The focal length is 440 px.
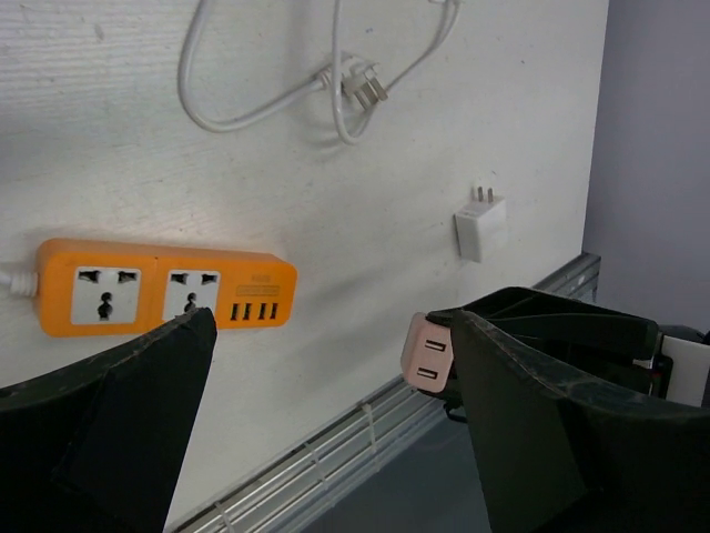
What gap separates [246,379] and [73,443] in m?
0.293

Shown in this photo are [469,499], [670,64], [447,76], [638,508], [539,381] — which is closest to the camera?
[638,508]

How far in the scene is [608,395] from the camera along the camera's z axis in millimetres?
76

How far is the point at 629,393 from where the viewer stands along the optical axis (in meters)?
0.079

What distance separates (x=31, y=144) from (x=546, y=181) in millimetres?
554

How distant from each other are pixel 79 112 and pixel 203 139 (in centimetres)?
7.2

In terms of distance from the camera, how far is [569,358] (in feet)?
0.833

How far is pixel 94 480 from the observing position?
0.269 ft

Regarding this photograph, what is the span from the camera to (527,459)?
0.284ft

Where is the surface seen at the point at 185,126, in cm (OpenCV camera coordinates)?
(-10.3, -9.2, 27.7)

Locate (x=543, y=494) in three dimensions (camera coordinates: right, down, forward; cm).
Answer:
(3.6, 4.2, 8.0)

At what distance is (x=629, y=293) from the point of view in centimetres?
71.3

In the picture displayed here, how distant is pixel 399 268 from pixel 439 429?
26.5 centimetres

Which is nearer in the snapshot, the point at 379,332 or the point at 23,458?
the point at 23,458

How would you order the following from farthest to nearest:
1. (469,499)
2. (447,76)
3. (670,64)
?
(469,499), (670,64), (447,76)

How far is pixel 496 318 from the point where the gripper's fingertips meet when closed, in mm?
162

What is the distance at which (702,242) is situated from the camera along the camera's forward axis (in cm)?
60.7

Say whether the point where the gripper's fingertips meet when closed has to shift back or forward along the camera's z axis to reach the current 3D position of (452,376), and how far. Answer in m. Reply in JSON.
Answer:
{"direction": "forward", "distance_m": 0.127}

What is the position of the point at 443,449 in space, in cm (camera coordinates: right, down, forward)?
(13.3, 24.6, 59.9)

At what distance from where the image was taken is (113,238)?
0.883ft

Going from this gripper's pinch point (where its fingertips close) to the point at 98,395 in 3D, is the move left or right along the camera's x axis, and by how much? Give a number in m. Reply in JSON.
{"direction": "left", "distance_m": 0.042}

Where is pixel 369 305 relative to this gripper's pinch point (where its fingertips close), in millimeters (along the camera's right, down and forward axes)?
(28, 18, 278)

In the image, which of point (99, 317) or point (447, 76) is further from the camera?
point (447, 76)

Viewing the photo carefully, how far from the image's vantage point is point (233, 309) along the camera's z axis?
0.994ft

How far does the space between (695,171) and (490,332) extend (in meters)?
0.654

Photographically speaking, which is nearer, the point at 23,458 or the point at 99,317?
the point at 23,458

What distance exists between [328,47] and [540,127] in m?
0.325
